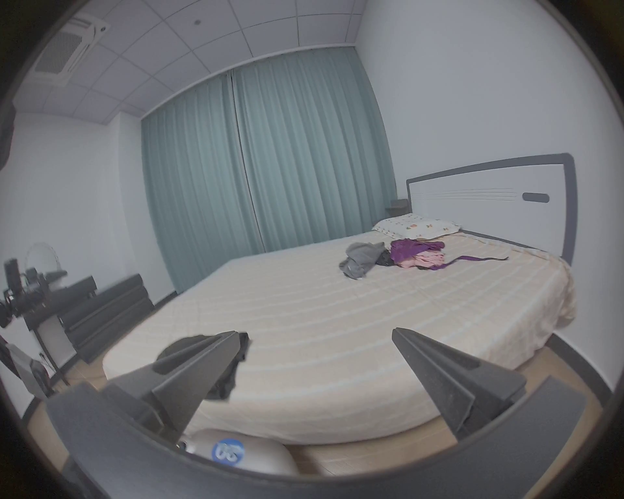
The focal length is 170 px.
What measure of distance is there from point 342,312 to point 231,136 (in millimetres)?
2178

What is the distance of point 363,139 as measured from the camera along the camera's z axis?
5.538 feet

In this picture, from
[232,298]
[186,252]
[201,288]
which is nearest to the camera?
[232,298]

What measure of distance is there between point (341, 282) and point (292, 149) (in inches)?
64.30

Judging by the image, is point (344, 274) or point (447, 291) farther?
point (344, 274)

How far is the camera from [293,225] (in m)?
1.925

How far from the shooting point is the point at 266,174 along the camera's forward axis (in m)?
1.778

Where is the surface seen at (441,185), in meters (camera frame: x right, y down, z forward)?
(0.991, -0.489, 1.035)

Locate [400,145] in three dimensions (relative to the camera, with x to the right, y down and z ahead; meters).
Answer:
(0.926, -1.088, 1.446)

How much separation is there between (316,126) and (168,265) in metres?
2.731

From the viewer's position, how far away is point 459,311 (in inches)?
14.39

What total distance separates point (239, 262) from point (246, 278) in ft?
1.863

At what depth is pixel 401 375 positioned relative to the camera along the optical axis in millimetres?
268

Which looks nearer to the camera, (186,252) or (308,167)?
(308,167)

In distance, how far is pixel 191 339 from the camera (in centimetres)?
44.2

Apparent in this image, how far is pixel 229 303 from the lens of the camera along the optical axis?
2.398 ft

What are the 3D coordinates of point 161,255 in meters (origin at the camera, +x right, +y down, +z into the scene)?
(-2.205, 0.076, 1.951)

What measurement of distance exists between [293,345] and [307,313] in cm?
14.6

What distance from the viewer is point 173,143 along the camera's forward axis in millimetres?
1613

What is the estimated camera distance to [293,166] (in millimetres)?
1758

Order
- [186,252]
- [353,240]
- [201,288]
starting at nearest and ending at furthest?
[201,288] < [353,240] < [186,252]

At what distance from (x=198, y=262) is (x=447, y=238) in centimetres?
267.3

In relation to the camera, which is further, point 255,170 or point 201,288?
point 255,170
